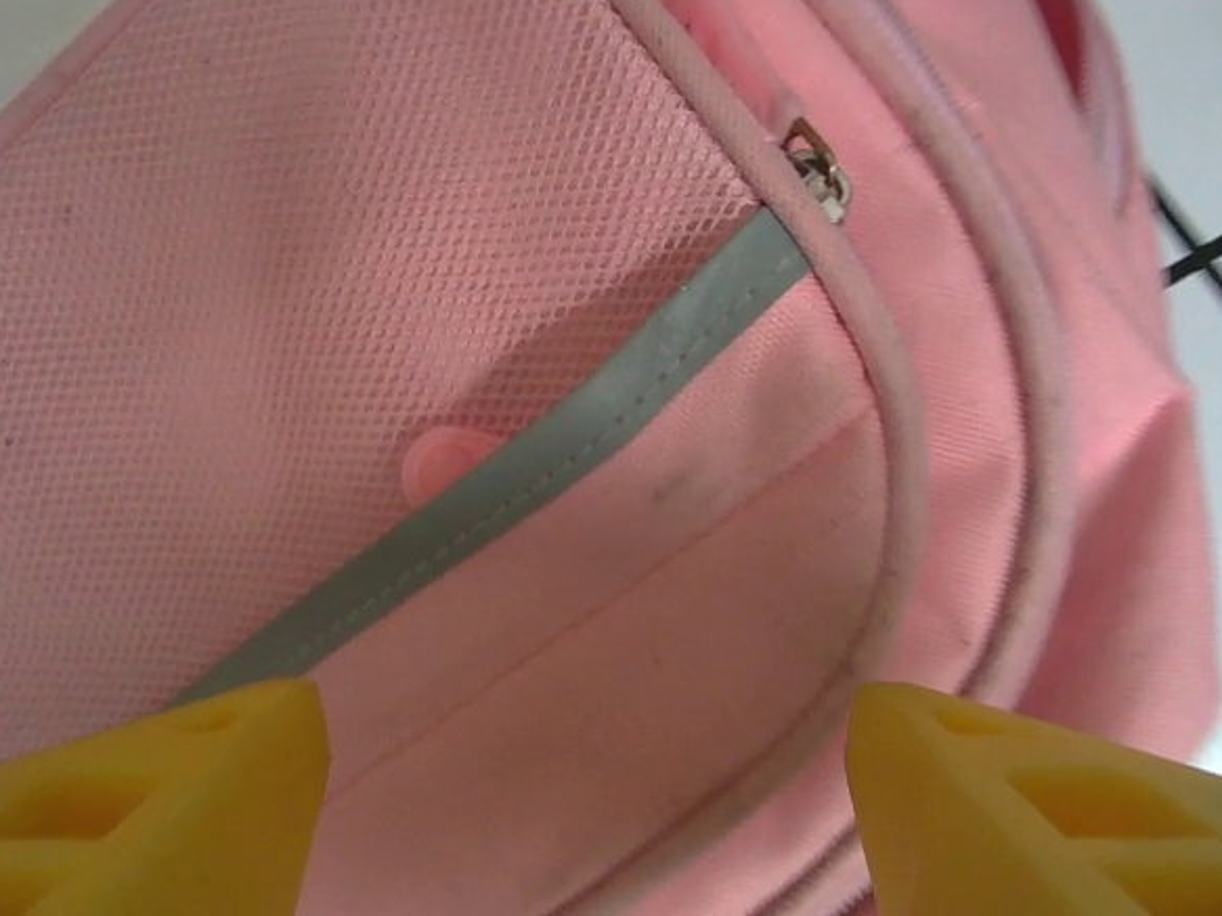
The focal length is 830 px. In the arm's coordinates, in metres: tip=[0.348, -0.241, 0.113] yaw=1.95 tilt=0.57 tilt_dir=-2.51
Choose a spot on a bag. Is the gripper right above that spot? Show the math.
Bag: at (497, 365)
Spot straight below the gripper: (611, 675)
Offset right in the image ≈ -0.015 m
Offset up in the image ≈ 0.044 m
Image right, in the arm's axes = (cos(yaw), sin(yaw)) = (cos(1.95), sin(1.95)) = (-0.370, 0.929)
Image up, in the arm's axes = (-sin(yaw), cos(yaw)) = (-0.929, -0.370)
Move = offset right * image right + offset up * image up = -0.015 * (-0.370, 0.929) + 0.044 * (-0.929, -0.370) = (-0.035, -0.030) m
New position = tip + move = (0.348, -0.241) + (-0.035, -0.030) = (0.313, -0.271) m
Distance to move = sqrt((-0.035)^2 + (-0.030)^2) = 0.046 m
Lined up (within 0.02 m)? 0.046 >= 0.02, so no
